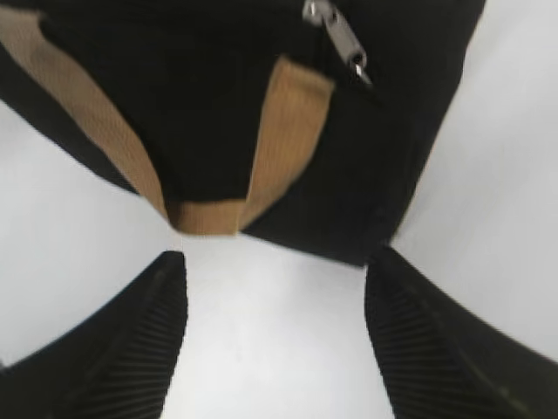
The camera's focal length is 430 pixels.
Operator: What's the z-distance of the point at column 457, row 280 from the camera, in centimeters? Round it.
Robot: 26 centimeters
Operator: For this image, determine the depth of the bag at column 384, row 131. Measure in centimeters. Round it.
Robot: 26 centimeters
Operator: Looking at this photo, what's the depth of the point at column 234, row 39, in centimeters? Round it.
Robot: 26 centimeters
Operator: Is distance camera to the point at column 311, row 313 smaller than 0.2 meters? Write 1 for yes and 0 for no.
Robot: 0
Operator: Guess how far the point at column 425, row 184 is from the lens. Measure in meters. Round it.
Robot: 0.27 meters
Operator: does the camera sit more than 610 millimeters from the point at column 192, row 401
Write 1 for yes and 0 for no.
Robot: 0
